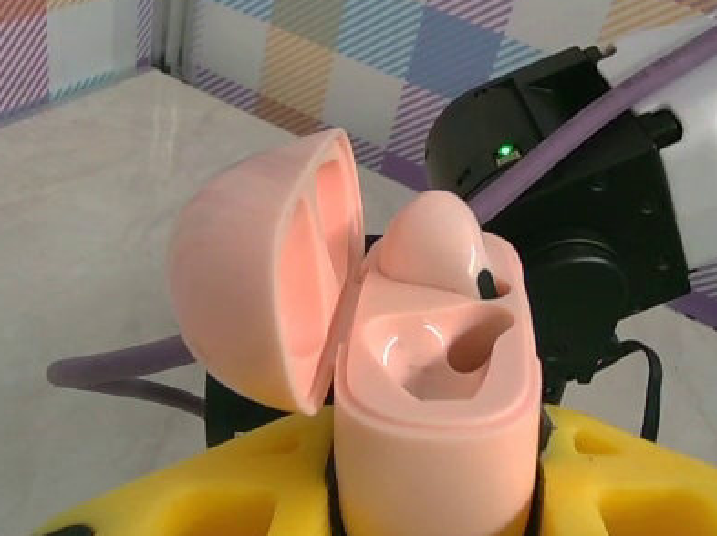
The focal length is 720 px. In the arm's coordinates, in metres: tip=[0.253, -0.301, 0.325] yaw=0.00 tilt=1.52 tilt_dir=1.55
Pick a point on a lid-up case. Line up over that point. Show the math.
Lid-up case: pixel (433, 451)
Spot straight below the gripper: (437, 450)
Offset right in the image: about -0.007 m
Offset up in the image: about -0.020 m
Image right, in the arm's axes = (cos(yaw), sin(yaw)) = (cos(0.00), sin(0.00)) = (1.000, 0.000)
Image up, in the arm's axes = (-sin(yaw), cos(yaw)) = (0.000, 1.000)
Move = offset right * image right + offset up * image up = -0.007 * (1.000, 0.000) + (-0.020) * (0.000, 1.000) = (-0.007, -0.020) m
New position = tip + move = (0.253, -0.301) + (-0.007, -0.020) = (0.246, -0.321) m
Distance to move = sqrt((-0.007)^2 + (-0.020)^2) = 0.021 m
Lined up before the move (within 0.02 m)? 0.021 >= 0.02, so no
